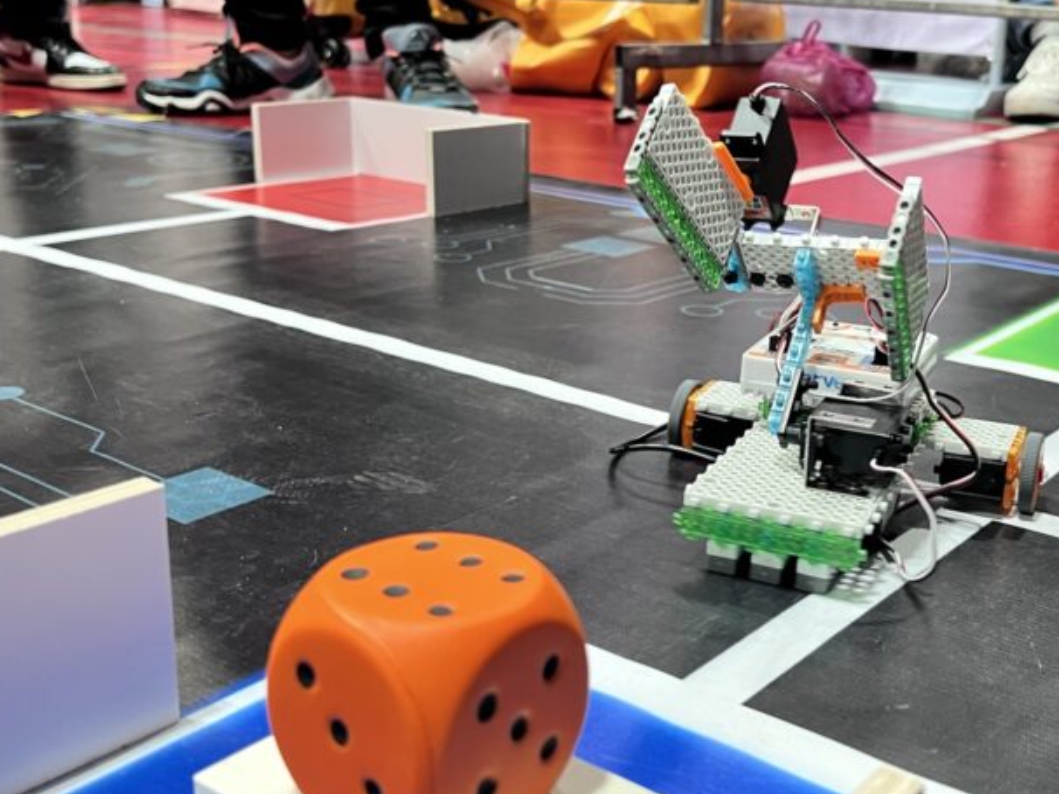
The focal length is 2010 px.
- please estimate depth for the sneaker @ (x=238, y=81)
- 2.631 m.
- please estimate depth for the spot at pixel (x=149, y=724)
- 0.892 m.
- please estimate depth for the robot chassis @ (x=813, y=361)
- 1.087 m.
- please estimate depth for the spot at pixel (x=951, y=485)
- 1.112 m.
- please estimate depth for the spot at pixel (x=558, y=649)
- 0.739 m.
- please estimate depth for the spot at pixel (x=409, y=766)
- 0.714 m.
